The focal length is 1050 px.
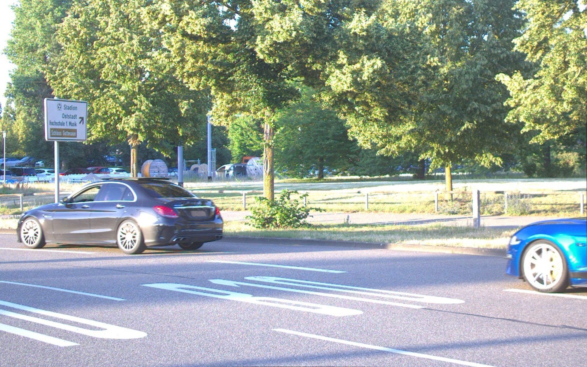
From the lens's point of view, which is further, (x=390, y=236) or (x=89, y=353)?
(x=390, y=236)

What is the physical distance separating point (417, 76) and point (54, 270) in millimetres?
12200

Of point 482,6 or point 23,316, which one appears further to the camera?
point 482,6

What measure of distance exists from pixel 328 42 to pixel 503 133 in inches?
356

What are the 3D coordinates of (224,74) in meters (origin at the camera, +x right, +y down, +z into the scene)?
(-1.70, -2.67, 26.74)

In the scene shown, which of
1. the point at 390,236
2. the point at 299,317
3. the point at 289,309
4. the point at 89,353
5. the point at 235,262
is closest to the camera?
the point at 89,353

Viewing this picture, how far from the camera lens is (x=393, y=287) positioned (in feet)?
44.9

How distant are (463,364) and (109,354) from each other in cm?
287

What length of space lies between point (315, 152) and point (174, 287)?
2285 inches

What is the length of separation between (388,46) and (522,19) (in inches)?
280

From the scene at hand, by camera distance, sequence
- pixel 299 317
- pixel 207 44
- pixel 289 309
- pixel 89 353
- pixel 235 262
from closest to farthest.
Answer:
pixel 89 353 → pixel 299 317 → pixel 289 309 → pixel 235 262 → pixel 207 44

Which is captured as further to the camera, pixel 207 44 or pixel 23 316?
pixel 207 44

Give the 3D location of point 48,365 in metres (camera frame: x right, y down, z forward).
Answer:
(-1.87, 1.42, 8.05)

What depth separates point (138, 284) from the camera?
13871 millimetres

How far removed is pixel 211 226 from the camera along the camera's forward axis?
19.1 meters

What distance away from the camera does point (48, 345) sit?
901cm

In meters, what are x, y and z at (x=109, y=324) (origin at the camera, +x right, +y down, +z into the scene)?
(-1.77, 1.40, 10.19)

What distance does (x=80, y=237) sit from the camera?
20553 mm

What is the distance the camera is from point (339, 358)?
850 cm

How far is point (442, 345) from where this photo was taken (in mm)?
9196

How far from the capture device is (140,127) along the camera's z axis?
3688cm

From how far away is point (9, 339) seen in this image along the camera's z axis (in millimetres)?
9235

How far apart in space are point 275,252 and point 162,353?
10711 millimetres
